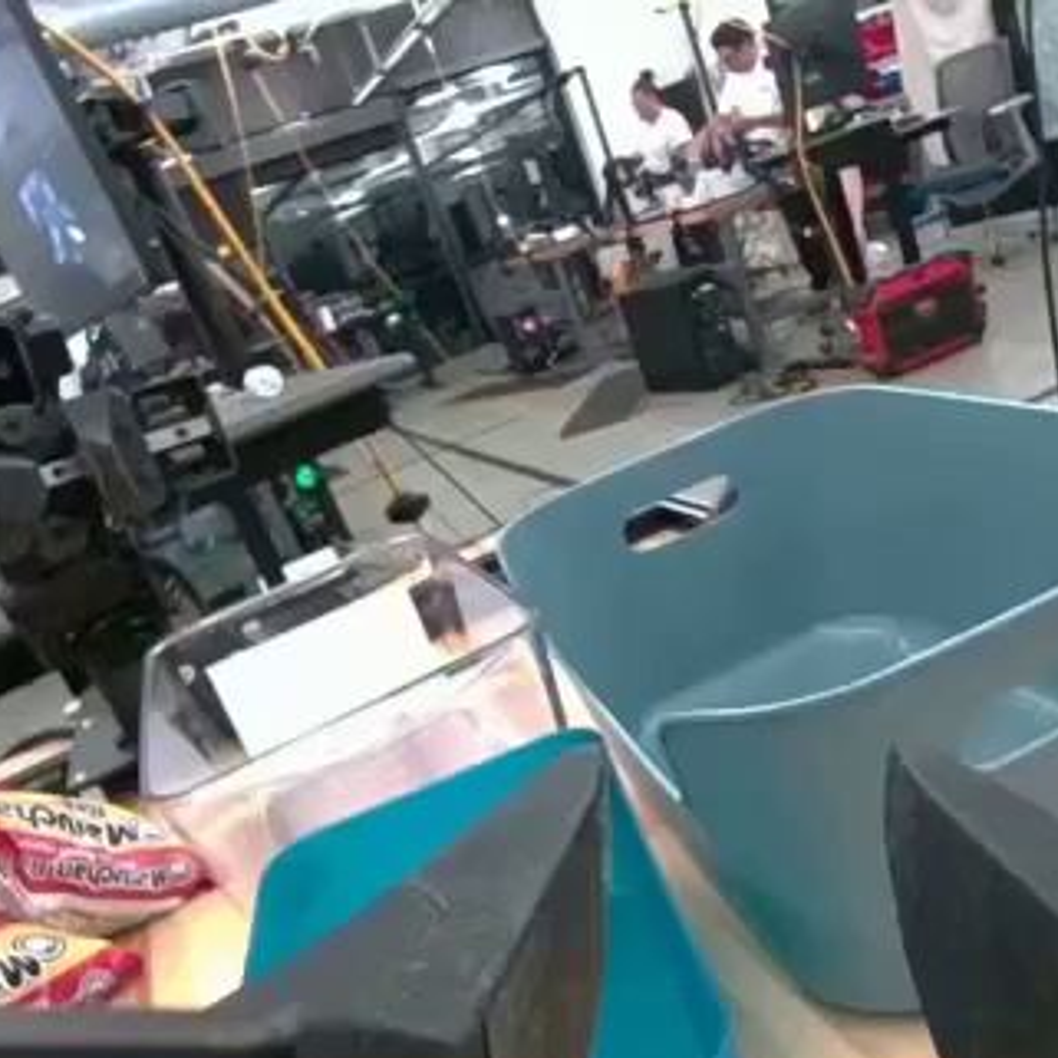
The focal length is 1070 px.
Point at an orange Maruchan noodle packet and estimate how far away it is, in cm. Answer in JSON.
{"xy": [67, 861], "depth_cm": 46.9}
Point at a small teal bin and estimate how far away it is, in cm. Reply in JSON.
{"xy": [954, 581], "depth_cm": 46.2}
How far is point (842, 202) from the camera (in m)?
3.865
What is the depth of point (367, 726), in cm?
40.1
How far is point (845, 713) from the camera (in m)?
0.250
